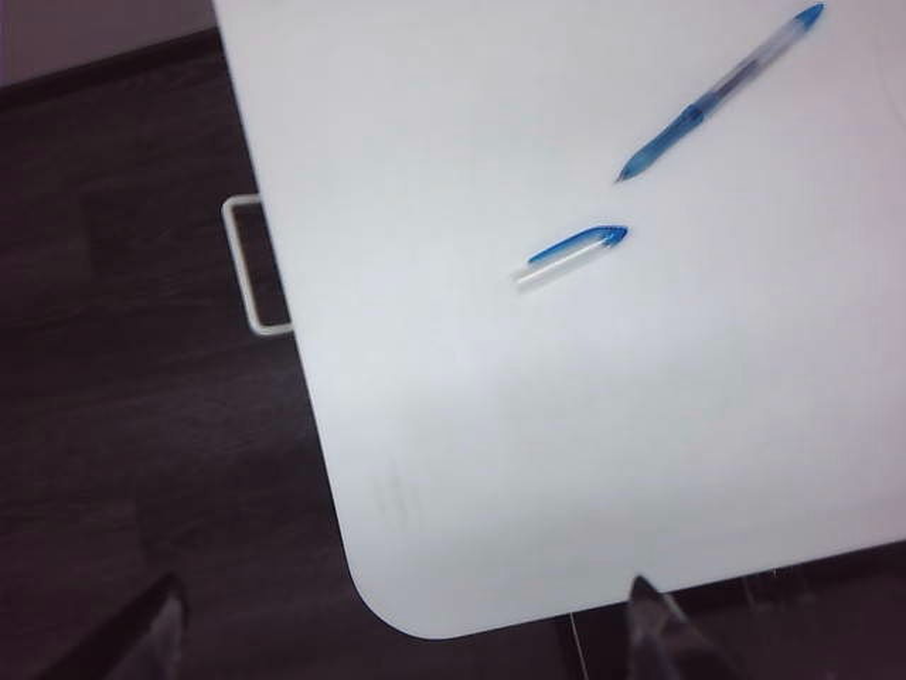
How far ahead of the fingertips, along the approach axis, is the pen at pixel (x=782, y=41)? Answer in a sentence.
The along-axis distance from the fingertips to the pen at pixel (x=782, y=41) works out to 12.2 in.
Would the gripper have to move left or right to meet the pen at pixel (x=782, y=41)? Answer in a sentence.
To line up with the pen at pixel (x=782, y=41), the gripper must shift right.
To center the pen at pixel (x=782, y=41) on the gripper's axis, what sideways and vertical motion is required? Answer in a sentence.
The in-plane displacement from the gripper axis to the pen at pixel (x=782, y=41) amounts to 6.8 in right and 2.1 in up.
